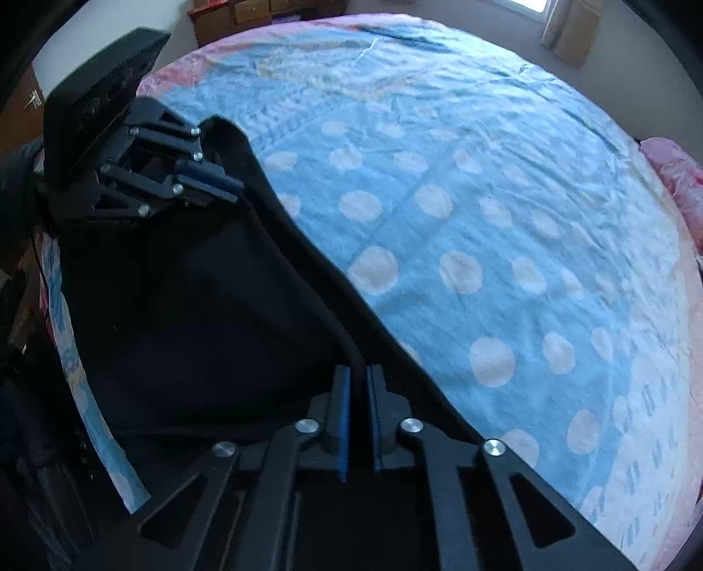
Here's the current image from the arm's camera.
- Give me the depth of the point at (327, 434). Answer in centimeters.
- 7.5 centimeters
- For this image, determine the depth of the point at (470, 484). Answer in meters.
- 0.061 meters
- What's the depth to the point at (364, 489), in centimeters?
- 10.8 centimeters
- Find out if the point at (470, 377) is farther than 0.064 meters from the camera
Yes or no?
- yes
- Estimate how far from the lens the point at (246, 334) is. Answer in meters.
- 0.139 meters
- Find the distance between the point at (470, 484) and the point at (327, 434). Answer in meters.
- 0.047 meters
